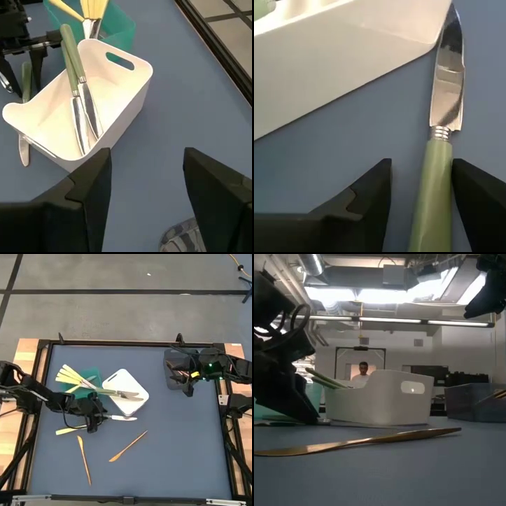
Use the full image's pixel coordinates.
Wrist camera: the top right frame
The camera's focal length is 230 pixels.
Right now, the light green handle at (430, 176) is 11 millimeters from the gripper tips.
